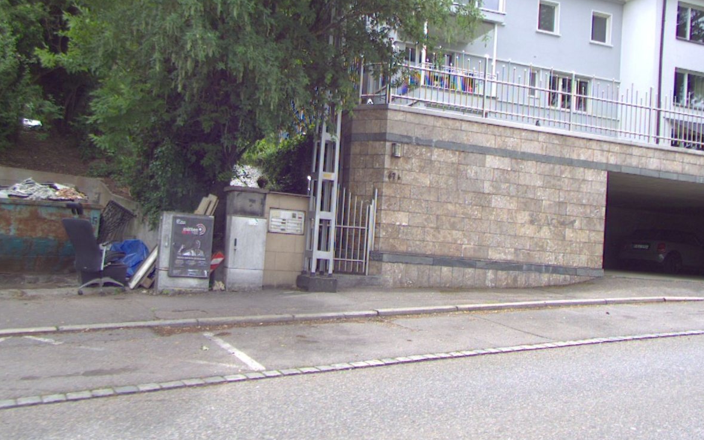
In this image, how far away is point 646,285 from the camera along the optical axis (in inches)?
487

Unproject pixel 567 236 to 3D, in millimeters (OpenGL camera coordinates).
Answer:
(4525, -330, -12924)

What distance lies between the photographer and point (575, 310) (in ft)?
31.4

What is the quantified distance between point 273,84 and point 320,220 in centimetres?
297

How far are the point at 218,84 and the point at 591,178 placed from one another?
8.25m

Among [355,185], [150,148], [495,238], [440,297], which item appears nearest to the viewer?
[440,297]

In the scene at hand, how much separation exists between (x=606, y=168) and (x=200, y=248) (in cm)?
954

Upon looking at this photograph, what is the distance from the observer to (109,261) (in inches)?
355

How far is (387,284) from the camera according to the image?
422 inches

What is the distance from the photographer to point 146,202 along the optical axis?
11.7 meters

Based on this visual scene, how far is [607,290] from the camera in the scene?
11562 millimetres

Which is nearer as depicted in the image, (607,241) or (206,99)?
(206,99)

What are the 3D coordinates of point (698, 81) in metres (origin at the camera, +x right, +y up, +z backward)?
(16.29, 6.29, -29.47)

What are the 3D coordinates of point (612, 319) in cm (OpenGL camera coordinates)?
(383, -143, -912)

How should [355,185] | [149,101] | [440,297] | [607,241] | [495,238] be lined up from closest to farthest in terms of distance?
[149,101] < [440,297] < [355,185] < [495,238] < [607,241]

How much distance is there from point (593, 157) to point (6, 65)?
13.3 m

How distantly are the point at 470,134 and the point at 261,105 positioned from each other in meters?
5.37

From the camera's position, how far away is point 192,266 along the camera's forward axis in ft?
29.3

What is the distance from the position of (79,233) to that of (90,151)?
338 inches

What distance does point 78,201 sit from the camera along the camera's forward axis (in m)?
9.51

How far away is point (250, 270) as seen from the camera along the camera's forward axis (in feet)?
30.9

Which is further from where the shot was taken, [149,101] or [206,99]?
[206,99]
